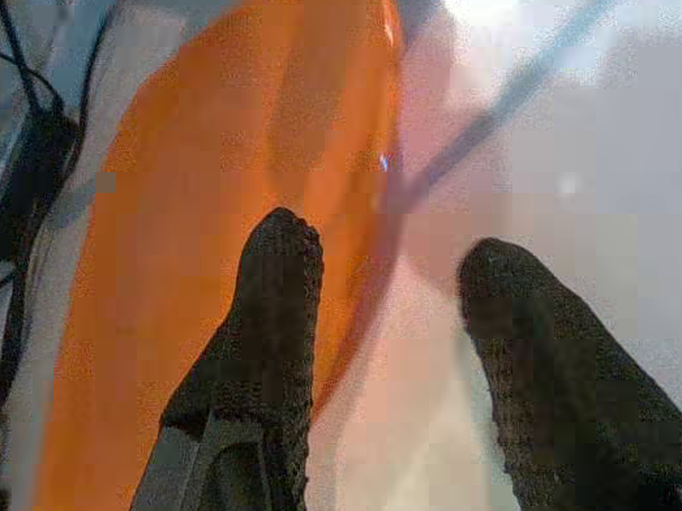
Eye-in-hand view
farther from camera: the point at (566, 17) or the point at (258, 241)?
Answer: The point at (566, 17), I'd say.
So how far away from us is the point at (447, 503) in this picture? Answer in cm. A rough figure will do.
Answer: 11 centimeters, roughly.
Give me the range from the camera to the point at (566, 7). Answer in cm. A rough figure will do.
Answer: Around 12 centimeters.
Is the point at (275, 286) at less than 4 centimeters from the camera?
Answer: no
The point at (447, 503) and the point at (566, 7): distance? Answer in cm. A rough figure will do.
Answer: About 12 centimeters.
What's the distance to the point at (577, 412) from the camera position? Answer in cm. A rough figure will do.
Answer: The point at (577, 412) sits about 6 centimeters away.
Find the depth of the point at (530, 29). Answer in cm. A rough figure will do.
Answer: Maybe 13 centimeters.
